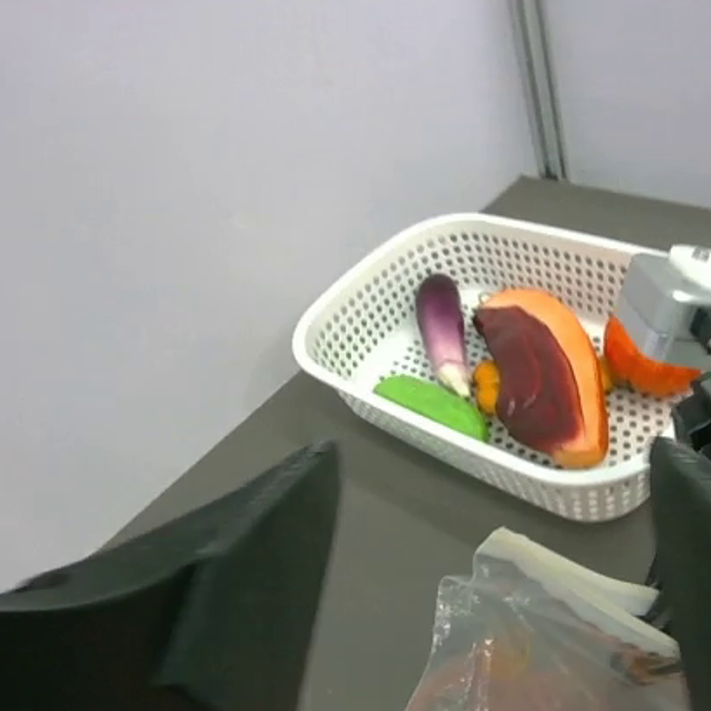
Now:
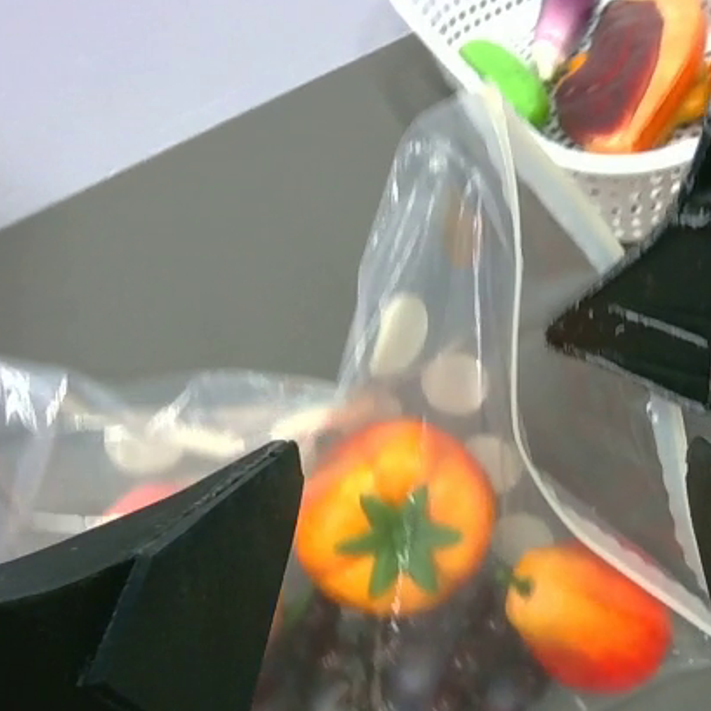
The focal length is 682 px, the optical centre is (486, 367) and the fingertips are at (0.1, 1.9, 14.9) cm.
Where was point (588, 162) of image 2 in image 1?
[575, 476]
